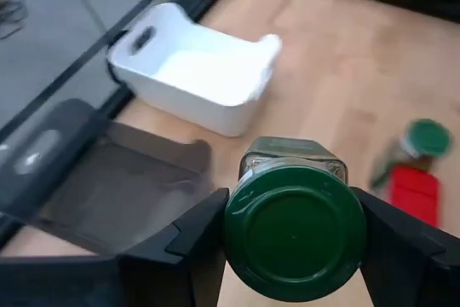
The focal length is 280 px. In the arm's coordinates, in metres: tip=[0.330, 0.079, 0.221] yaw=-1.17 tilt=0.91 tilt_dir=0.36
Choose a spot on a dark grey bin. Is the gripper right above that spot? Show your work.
Dark grey bin: pixel (87, 184)
Spot straight below the gripper: (285, 204)
Offset right in the image ≈ -0.223 m
Offset up in the image ≈ 0.115 m
Image right, in the arm's axes = (cos(yaw), sin(yaw)) = (cos(-1.17), sin(-1.17)) = (0.390, -0.921)
Image up, in the arm's axes = (-sin(yaw), cos(yaw)) = (0.921, 0.390)
Move = offset right × image right + offset up × image up = -0.223 × (0.390, -0.921) + 0.115 × (0.921, 0.390) = (0.019, 0.250) m
Goal = tip + move = (0.330, 0.079) + (0.019, 0.250) = (0.349, 0.329) m
Distance to move = √(0.019² + 0.250²) = 0.251 m
Lined up (within 0.02 m)? 0.251 ≥ 0.02, so no
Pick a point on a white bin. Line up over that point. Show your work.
White bin: pixel (194, 69)
Spot straight below the gripper: (285, 204)
Offset right in the image ≈ -0.109 m
Offset up in the image ≈ 0.315 m
Image right, in the arm's axes = (cos(yaw), sin(yaw)) = (cos(-1.17), sin(-1.17)) = (0.390, -0.921)
Image up, in the arm's axes = (-sin(yaw), cos(yaw)) = (0.921, 0.390)
Move = offset right × image right + offset up × image up = -0.109 × (0.390, -0.921) + 0.315 × (0.921, 0.390) = (0.248, 0.223) m
Goal = tip + move = (0.330, 0.079) + (0.248, 0.223) = (0.578, 0.302) m
Distance to move = √(0.248² + 0.223²) = 0.334 m
Lined up already (within 0.02 m)? 0.334 ≥ 0.02, so no
